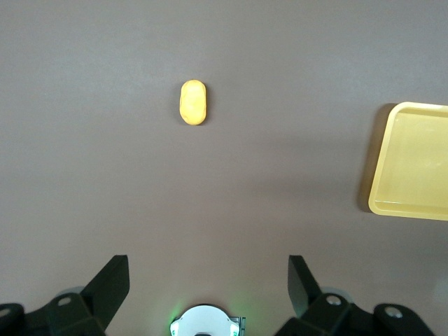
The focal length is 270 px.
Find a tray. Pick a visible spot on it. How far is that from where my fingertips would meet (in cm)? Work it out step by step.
Where the fingertips would meet: at (209, 273), depth ~ 16.4 cm
Tray: at (409, 185), depth ~ 64.1 cm
Ahead = object depth - fingertip depth = 64.1 - 16.4 = 47.7 cm
Right of the fingertips ~ 44.8 cm
Down from the fingertips ~ -2.7 cm
Straight-line distance = sqrt(ahead**2 + right**2 + down**2) = sqrt(47.7**2 + 44.8**2 + (-2.7)**2) = 65.5 cm
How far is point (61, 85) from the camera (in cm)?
58.5
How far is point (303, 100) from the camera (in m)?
0.596
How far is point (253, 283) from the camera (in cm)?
70.1
